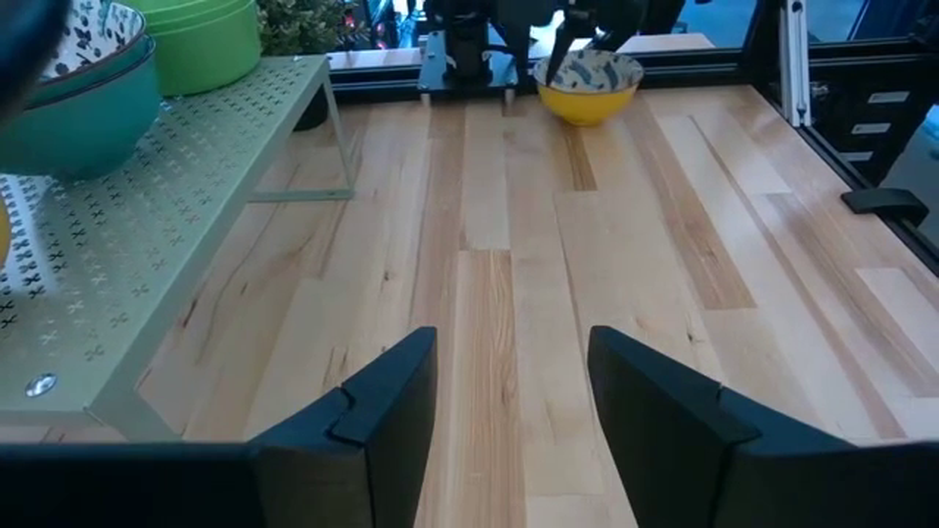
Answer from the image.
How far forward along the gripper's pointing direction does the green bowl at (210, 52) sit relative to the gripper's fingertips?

That'd be 257 millimeters.

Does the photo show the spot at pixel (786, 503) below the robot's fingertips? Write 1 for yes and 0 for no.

1.

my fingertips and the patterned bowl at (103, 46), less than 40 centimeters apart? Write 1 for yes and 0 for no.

1

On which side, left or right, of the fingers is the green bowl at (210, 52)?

That's left.

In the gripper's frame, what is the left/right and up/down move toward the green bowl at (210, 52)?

It's 191 millimeters to the left and 85 millimeters up.

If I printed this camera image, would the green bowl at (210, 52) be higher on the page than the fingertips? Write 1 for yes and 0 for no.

1.

